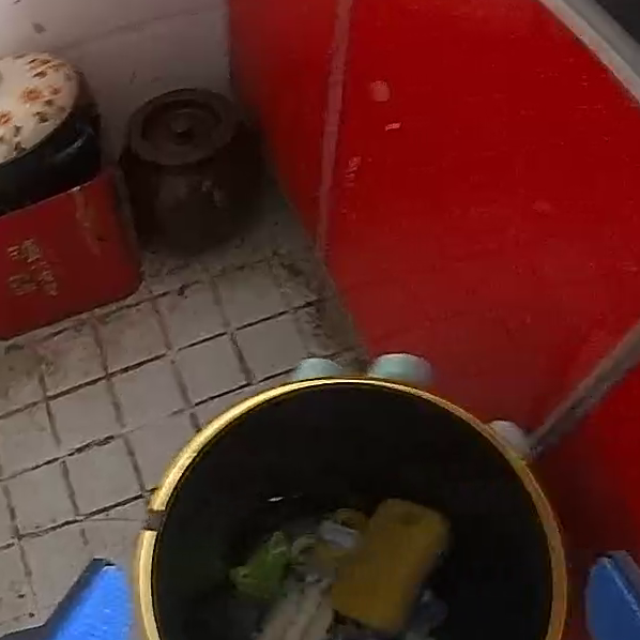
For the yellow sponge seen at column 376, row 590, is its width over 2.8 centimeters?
yes
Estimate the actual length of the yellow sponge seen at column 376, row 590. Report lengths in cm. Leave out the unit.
10.4
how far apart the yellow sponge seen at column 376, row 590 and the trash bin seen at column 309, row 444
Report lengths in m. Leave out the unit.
0.125
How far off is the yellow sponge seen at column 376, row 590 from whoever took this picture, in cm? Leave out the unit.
48.6
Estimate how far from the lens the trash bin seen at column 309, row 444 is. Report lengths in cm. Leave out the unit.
46.9
